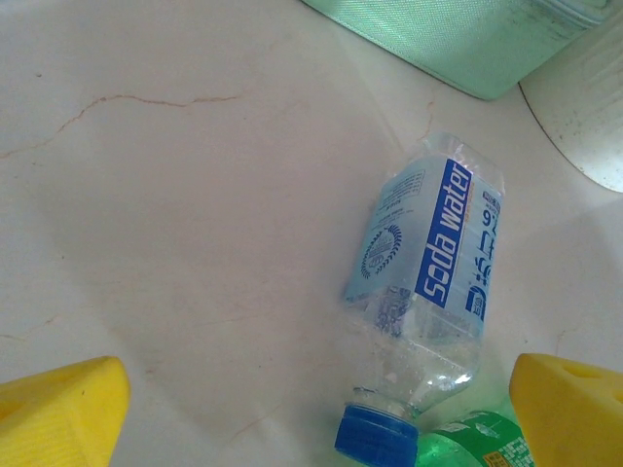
**Question:** Suppose a fan blew on the green bottle at 485,438 from the side that faces away from the centre of the picture. Which way would it get pushed, left or right?
**Answer:** left

**Question:** Which half of the photo should I crop off to keep the green bottle at 485,438, right or left?
**Answer:** left

